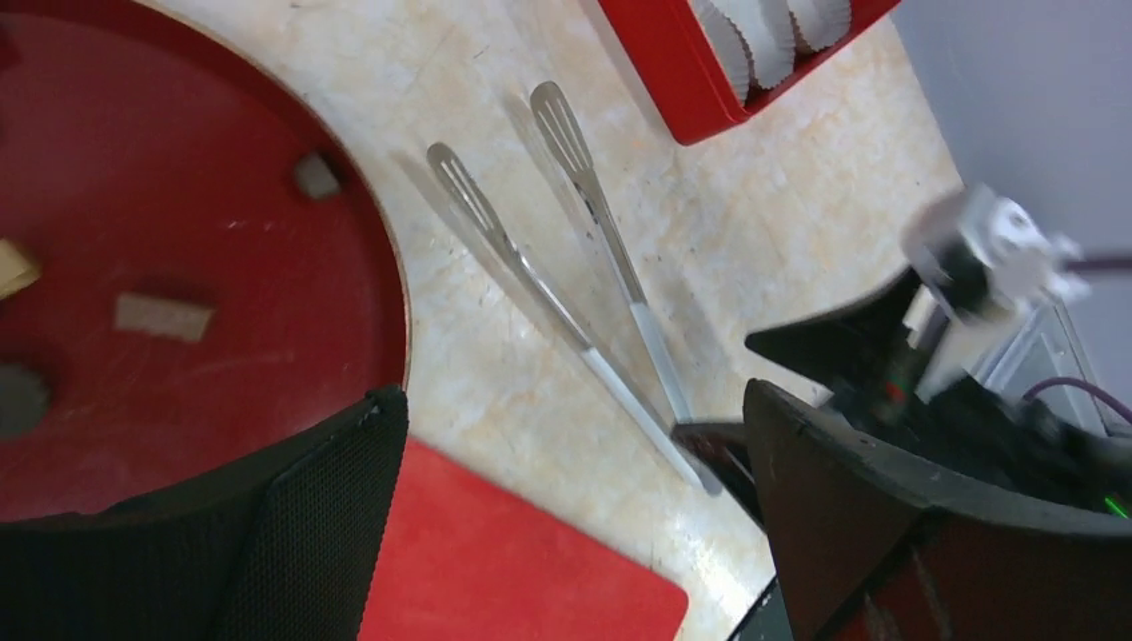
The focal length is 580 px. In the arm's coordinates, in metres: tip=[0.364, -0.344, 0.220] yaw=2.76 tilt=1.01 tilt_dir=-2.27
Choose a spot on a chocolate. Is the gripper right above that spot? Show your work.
Chocolate: pixel (164, 317)
Where the gripper would land: (422, 376)
Offset right in the image ≈ -0.119 m
Offset up in the image ≈ 0.029 m
Image right, in the arm's axes = (cos(yaw), sin(yaw)) = (cos(2.76), sin(2.76)) = (-0.928, 0.372)
Image up, in the arm's axes = (-sin(yaw), cos(yaw)) = (-0.372, -0.928)
Move = offset right * image right + offset up * image up = -0.119 * (-0.928, 0.372) + 0.029 * (-0.372, -0.928) = (0.100, -0.071) m
New position = tip + move = (0.364, -0.344) + (0.100, -0.071) = (0.464, -0.415) m
Distance to move = sqrt(0.100^2 + (-0.071)^2) = 0.123 m
Lined up (within 0.02 m)? 0.123 >= 0.02, so no
